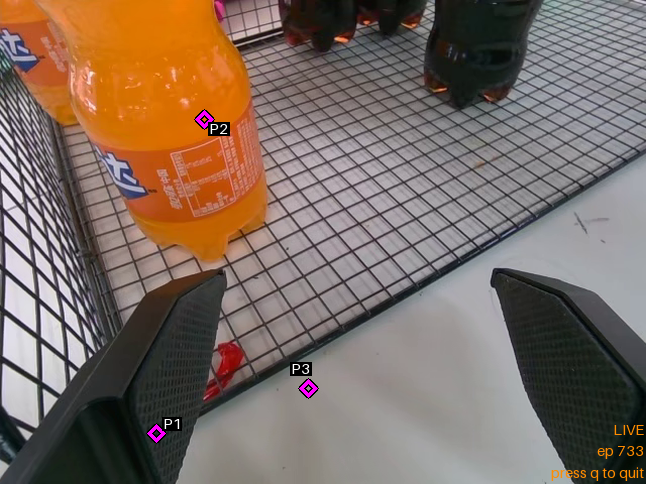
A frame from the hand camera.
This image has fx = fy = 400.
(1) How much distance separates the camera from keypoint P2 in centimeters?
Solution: Approximately 13.8 centimetres.
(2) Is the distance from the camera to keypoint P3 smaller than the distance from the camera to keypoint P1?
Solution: No.
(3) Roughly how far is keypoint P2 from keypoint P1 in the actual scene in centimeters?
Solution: Approximately 10.5 centimetres.
